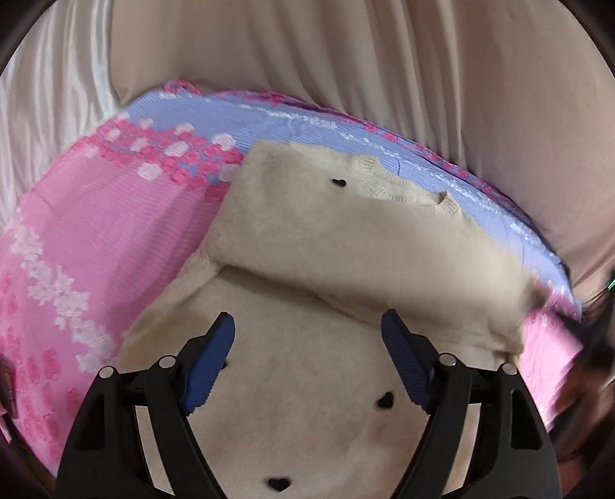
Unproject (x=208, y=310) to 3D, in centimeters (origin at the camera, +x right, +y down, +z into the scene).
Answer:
(-8.5, 5.3, 18.8)

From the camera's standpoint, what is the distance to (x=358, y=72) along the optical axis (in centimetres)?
34.8

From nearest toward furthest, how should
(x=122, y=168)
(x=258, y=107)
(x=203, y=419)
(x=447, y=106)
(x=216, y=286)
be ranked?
(x=203, y=419) < (x=216, y=286) < (x=122, y=168) < (x=447, y=106) < (x=258, y=107)

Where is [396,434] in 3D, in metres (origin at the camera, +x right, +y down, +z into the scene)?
(0.086, 0.177, 0.162)

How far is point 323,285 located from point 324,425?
13.0 cm

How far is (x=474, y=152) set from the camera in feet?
1.240

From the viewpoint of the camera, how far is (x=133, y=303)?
0.181m

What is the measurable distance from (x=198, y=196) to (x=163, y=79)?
0.443 m

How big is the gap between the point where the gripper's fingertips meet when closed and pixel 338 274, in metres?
0.094

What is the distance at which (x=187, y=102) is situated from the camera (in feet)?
1.216

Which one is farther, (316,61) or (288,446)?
(316,61)

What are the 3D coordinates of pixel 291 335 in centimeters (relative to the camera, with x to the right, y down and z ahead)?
(-1.3, 7.5, 19.7)

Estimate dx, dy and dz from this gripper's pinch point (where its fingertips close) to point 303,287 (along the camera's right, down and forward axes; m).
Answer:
(-0.003, 0.000, 0.087)

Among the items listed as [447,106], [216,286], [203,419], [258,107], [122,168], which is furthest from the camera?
[258,107]

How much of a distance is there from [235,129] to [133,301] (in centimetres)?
30.3

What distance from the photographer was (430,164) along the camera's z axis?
1.480ft

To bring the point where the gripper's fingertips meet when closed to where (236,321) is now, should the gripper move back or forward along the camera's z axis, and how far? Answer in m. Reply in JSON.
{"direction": "forward", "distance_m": 0.061}

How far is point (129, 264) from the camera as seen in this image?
19.9 centimetres

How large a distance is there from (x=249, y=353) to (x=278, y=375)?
31mm

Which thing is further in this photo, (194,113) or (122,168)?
(194,113)

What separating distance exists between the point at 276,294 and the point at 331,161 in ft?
0.696

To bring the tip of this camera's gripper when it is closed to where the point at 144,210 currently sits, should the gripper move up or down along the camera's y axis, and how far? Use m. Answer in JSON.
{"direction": "up", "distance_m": 0.082}

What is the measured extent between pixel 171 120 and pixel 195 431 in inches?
18.18

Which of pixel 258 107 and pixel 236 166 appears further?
pixel 258 107

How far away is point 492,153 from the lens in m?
0.345

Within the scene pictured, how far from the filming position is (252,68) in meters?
0.391

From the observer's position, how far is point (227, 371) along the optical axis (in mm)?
168
